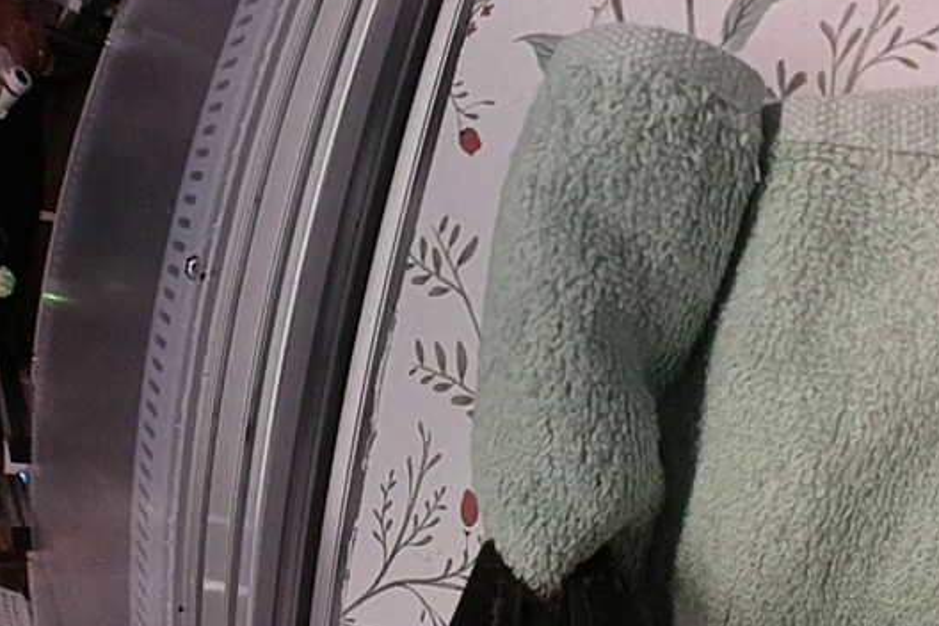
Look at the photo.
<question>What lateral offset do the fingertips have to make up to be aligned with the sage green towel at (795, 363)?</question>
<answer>Right 3.4 centimeters.</answer>
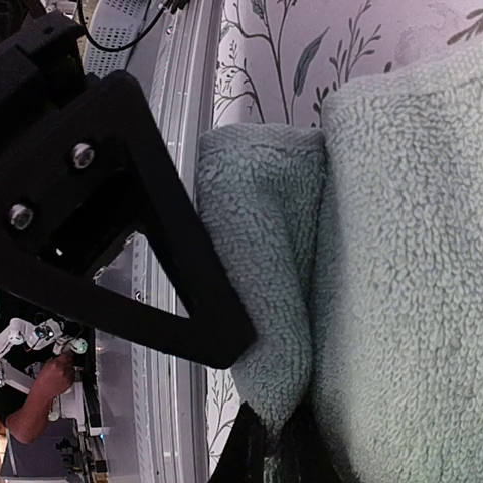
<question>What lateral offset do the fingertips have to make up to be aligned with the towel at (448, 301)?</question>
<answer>Right 3.3 centimeters.</answer>
